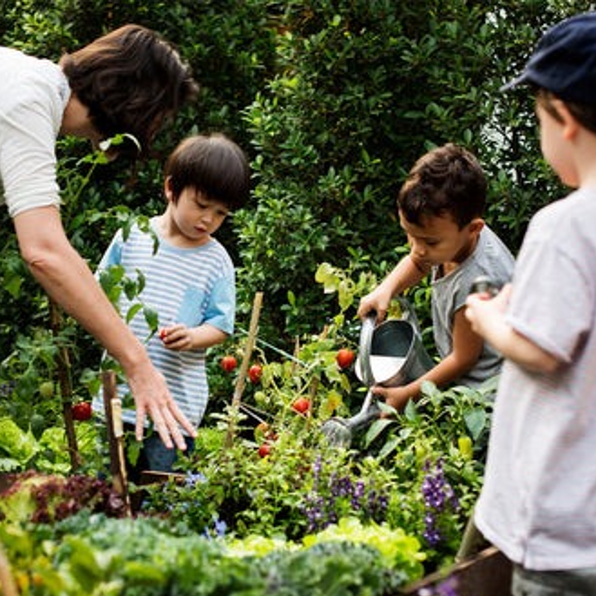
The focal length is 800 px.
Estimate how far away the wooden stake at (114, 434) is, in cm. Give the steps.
Opposite edges: (110, 369), (125, 513)
Actual size ≈ 38.9 cm
Apparent size = √((125 - 110)² + (513 - 369)²) = 145 px
Depth = focal length · actual size / apparent size = 800 · 38.9 / 145 = 214.6 cm
